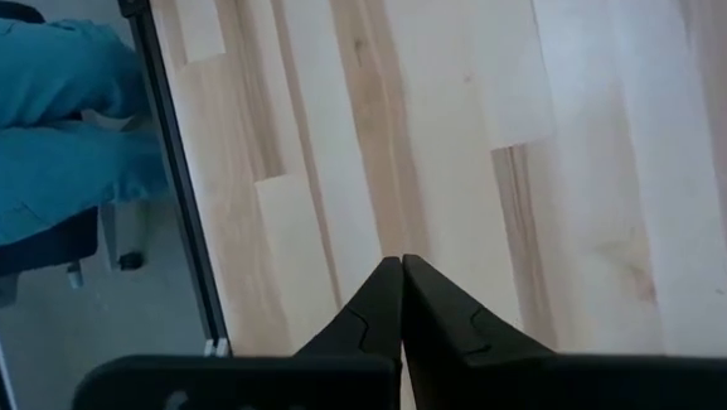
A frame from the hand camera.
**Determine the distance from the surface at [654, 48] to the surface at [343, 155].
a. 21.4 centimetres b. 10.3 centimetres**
a

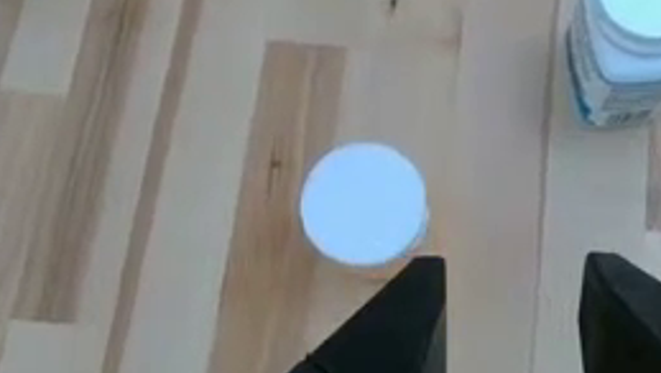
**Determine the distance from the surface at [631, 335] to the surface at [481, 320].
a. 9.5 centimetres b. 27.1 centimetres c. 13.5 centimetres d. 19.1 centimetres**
b

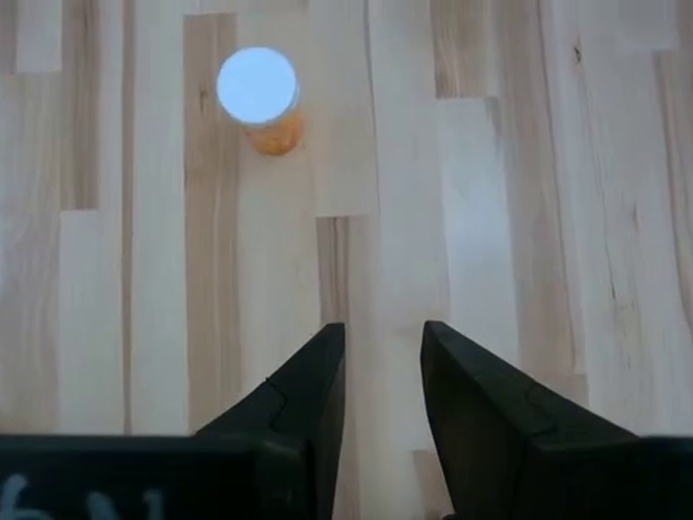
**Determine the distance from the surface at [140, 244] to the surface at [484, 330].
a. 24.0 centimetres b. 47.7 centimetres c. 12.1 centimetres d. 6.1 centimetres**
a

